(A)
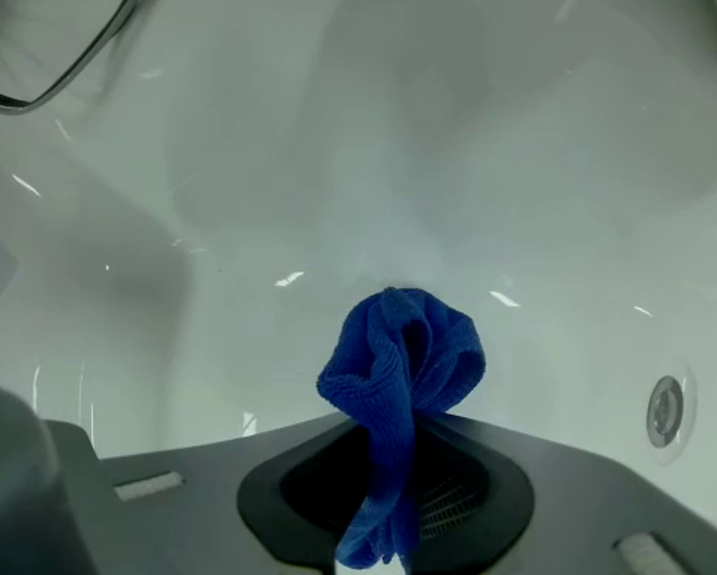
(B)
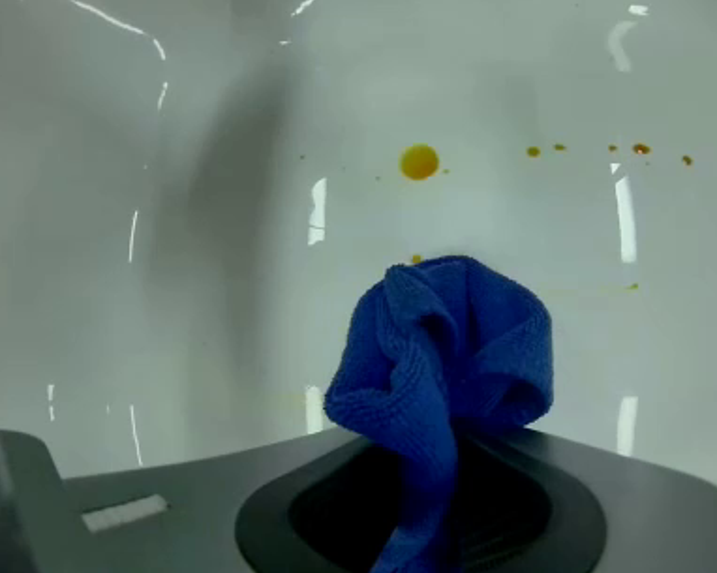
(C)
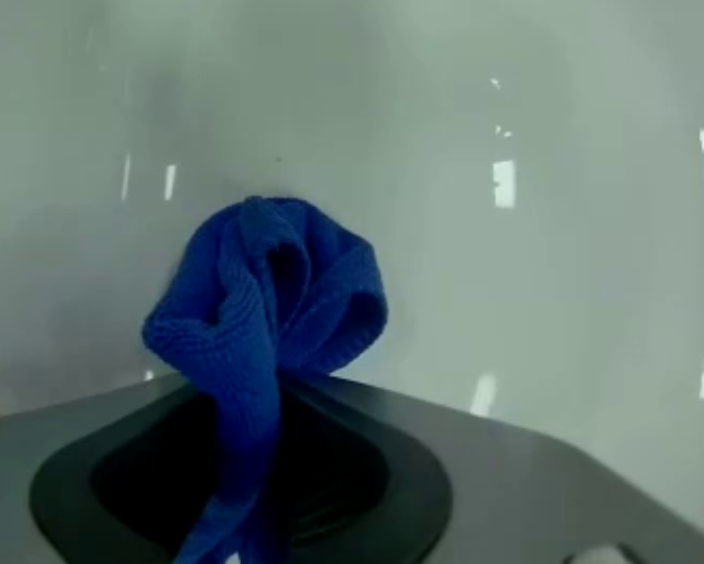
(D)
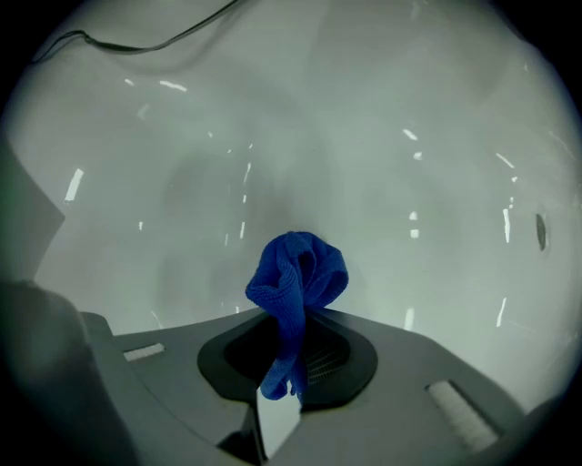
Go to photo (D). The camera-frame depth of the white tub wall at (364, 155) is 125 millimeters.
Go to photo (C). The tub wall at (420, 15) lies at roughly 119 millimeters from the camera.
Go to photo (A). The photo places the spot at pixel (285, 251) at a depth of 157 millimeters.
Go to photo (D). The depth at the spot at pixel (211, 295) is 136 millimeters.
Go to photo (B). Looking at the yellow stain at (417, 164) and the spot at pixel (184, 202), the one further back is the spot at pixel (184, 202).
